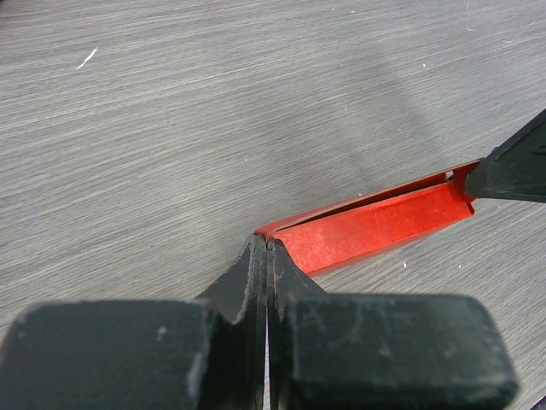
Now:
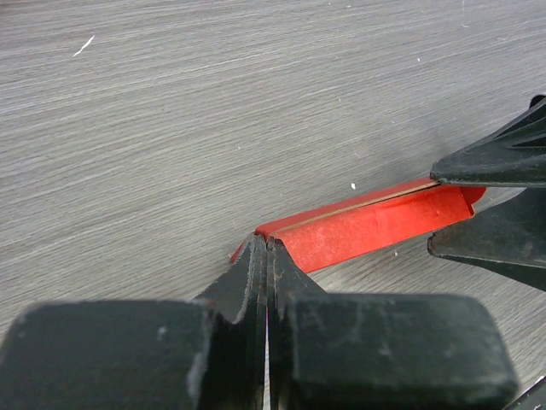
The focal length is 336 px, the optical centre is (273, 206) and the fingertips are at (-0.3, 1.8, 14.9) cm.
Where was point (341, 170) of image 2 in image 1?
[348, 181]
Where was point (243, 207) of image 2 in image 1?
[251, 220]
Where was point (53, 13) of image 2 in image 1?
[55, 25]
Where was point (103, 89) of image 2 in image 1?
[108, 102]
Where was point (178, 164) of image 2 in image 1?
[185, 178]
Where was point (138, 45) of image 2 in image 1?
[142, 56]
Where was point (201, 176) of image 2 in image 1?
[208, 190]
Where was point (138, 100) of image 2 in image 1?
[143, 113]
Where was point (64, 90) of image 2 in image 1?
[68, 105]
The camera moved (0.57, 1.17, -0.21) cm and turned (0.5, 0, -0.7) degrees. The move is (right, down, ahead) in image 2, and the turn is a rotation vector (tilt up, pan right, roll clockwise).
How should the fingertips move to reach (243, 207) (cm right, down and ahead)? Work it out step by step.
Match in image 1: (251, 220)
Lens distortion: small
With the camera's turn undone = (251, 220) rotated by (-0.5, 0, 0.7) degrees = (251, 223)
Parallax in y = 223 − 207 = 16 px
Pixels from centre = 223 − 206 = 17 px
Depth = (focal length × move down − pixels from centre × move ahead) ÷ parallax = (336 × 1.17 − 17 × (-0.21)) ÷ 16 = (393.12 − (-3.57)) ÷ 16 = 396.69 ÷ 16 = 24.8 cm
Right of the camera = (x − centre x) × depth ÷ focal length = (243 − 273) × 24.8 ÷ 336 = -2.2 cm
Down from the camera = (y − centre y) × depth ÷ focal length = (207 − 206) × 24.8 ÷ 336 = 0.1 cm
Offset = (right, down, depth) − fingertips = (-2.2, 0.1, 24.8) − (-0.3, 1.8, 14.9) = (-1.9, -1.7, 9.9) cm
Between the fingers? no
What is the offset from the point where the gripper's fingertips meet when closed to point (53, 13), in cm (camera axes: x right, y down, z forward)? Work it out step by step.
Match in image 1: (55, 25)
Lens distortion: small
With the camera's turn undone = (55, 25) rotated by (-0.5, 0, 0.7) degrees = (58, 26)
Parallax in y = 26 − 13 = 13 px
Pixels from centre = 26 − 206 = -180 px
Depth = (focal length × move down − pixels from centre × move ahead) ÷ parallax = (336 × 1.17 − (-180) × (-0.21)) ÷ 13 = (393.12 − 37.8) ÷ 13 = 355.32 ÷ 13 = 27.3 cm
Right of the camera ≈ -18.2 cm
Down from the camera ≈ -15.9 cm
Offset = (right, down, depth) − fingertips = (-18.2, -15.9, 27.3) − (-0.3, 1.8, 14.9) = (-17.9, -17.7, 12.4) cm
Between the fingers? no
